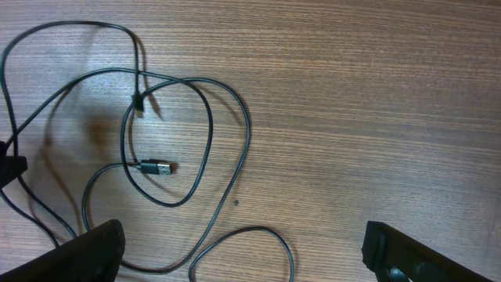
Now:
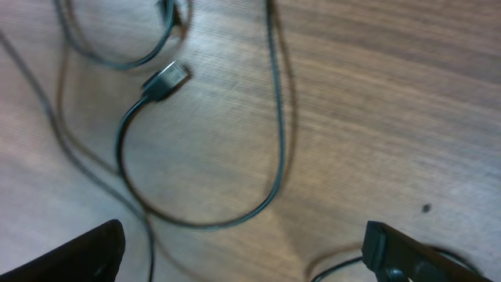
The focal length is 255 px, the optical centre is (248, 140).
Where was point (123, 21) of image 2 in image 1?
[32, 132]
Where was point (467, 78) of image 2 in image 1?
[229, 125]
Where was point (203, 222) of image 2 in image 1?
hidden
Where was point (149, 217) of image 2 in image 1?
hidden
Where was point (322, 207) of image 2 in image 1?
[180, 219]
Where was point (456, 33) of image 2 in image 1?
[216, 104]
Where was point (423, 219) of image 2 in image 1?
[237, 209]
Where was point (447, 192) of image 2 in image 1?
[243, 189]
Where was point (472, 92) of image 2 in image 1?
[234, 131]
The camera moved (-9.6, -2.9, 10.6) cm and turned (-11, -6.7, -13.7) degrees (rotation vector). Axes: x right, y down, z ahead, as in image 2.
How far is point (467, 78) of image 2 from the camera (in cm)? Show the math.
In image 1: (229, 125)
Lens distortion: small
Without the rotation = (229, 125) rotated by (11, 6.7, 13.7) degrees = (269, 75)
Shift in x = 269 − 467 = -198 px
Pixels from centre = 269 − 248 = 21 px
Depth = (focal length × move right − pixels from centre × move ahead) ÷ shift = (255 × (-9.6) − 21 × 10.6) ÷ (-198) = (-2448 − 222.6) ÷ (-198) = -2670.6 ÷ (-198) = 13.5 cm
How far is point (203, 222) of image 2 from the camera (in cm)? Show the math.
In image 1: hidden, so can't triangulate
Depth ≈ 18.5 cm
